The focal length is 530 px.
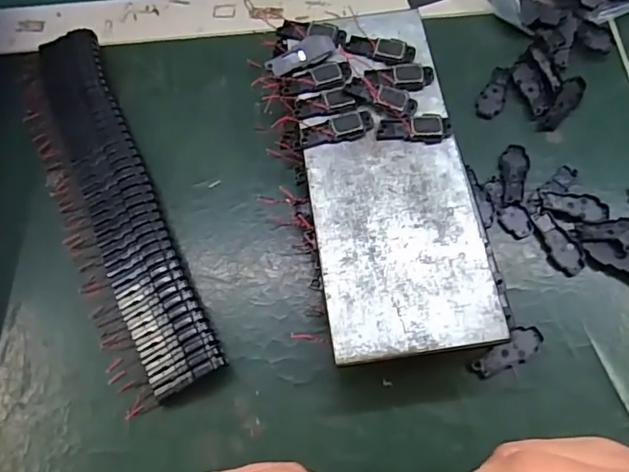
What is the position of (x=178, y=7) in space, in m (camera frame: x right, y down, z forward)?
(-0.096, -0.162, 0.374)

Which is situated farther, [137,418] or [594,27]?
[594,27]

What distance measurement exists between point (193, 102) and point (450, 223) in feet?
0.605

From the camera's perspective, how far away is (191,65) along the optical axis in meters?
0.350

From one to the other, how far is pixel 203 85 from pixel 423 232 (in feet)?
0.592

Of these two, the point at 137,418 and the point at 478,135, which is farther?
the point at 478,135

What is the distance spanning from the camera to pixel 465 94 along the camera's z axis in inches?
13.16

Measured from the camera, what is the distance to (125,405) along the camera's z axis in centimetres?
26.6

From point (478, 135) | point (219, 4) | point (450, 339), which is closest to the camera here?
point (450, 339)

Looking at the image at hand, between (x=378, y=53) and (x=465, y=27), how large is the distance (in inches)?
3.76

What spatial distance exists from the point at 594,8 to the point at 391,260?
0.800 feet

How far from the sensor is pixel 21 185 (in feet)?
1.054

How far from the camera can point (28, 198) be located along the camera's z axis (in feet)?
1.042

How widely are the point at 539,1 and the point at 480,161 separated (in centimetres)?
12.5

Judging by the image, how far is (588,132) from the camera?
1.052ft

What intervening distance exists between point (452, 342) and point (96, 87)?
0.259m

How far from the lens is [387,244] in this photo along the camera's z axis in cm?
25.7

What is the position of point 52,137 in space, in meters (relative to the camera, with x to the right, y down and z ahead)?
(-0.163, -0.061, 0.329)

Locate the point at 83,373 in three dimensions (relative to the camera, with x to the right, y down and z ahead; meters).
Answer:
(-0.119, 0.071, 0.273)

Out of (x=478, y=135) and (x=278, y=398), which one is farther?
(x=478, y=135)

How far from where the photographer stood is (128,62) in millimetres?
354

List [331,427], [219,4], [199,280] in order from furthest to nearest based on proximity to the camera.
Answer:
1. [219,4]
2. [199,280]
3. [331,427]

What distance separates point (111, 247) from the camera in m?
0.293
